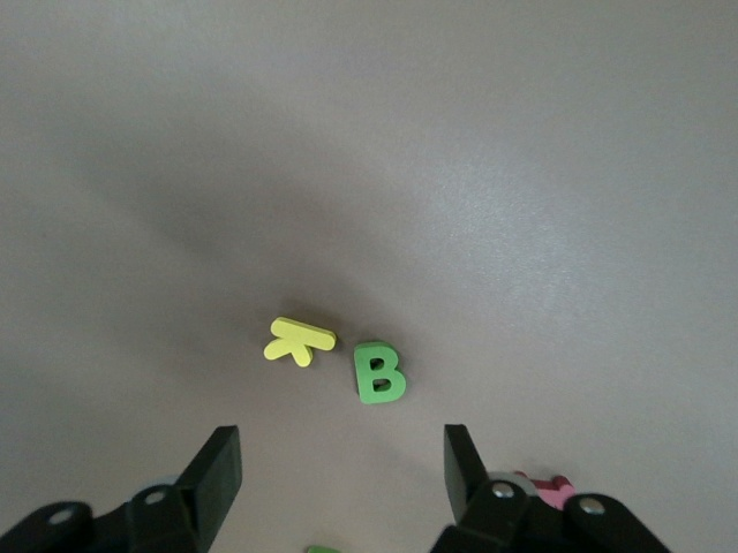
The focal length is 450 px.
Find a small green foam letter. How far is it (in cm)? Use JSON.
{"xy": [381, 380], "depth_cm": 23.6}
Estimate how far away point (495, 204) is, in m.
0.221
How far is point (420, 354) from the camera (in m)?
0.235
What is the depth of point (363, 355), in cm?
22.9
